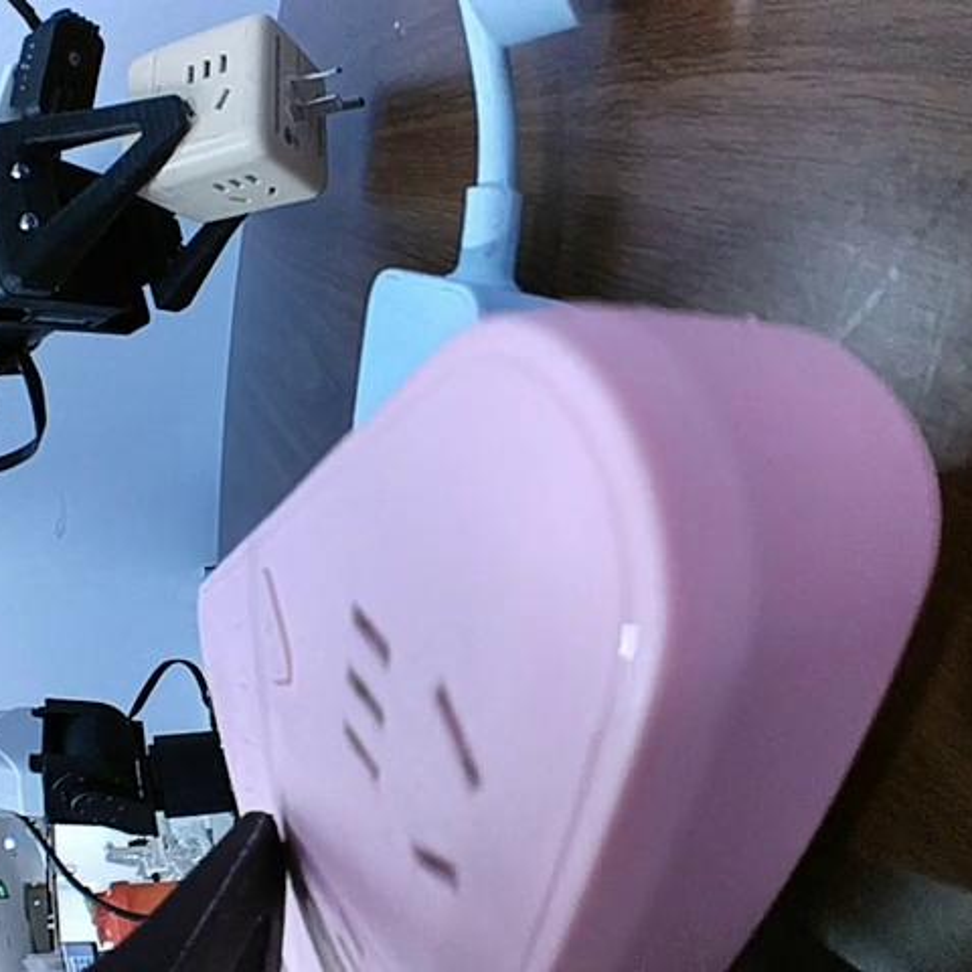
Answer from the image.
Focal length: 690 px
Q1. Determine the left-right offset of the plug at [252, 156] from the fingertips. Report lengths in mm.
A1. left 64

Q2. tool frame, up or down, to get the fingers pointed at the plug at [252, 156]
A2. up

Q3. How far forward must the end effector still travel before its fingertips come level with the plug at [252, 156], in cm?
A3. 15.6

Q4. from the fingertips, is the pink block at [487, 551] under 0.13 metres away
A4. yes

